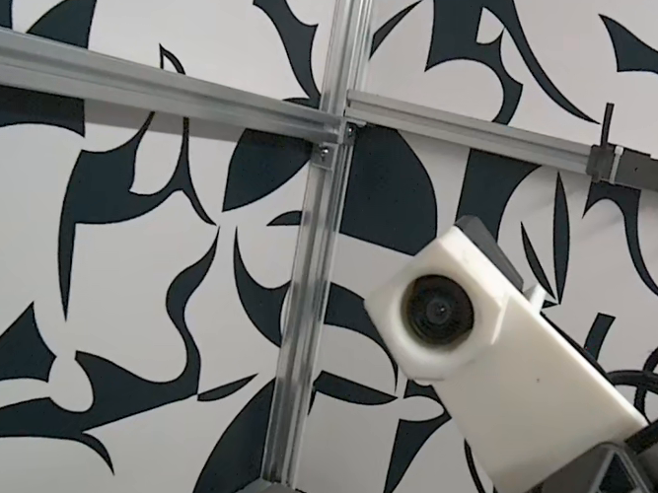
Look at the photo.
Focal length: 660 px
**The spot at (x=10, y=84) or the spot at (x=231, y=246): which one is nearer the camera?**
the spot at (x=10, y=84)

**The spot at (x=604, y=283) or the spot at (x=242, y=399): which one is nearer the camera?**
the spot at (x=604, y=283)

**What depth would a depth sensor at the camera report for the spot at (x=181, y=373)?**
0.728 m

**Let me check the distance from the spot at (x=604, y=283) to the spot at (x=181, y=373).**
0.461 m

